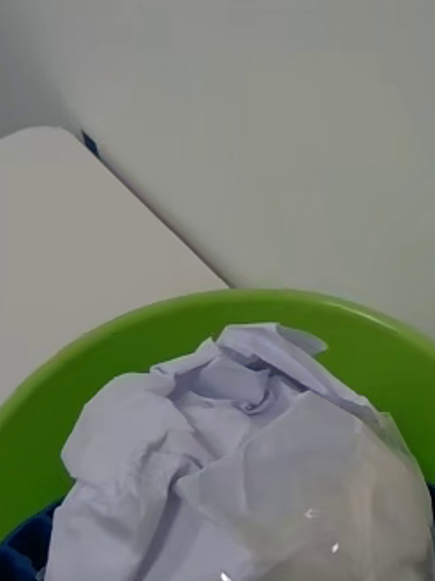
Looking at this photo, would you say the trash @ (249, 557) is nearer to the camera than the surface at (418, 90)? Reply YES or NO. YES
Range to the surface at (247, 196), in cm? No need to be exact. 46 cm
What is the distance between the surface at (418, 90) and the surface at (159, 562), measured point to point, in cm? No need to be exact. 25 cm
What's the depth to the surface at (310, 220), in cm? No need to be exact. 41 cm
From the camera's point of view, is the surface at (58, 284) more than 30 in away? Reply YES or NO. NO
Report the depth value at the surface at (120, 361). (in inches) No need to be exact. 9 in
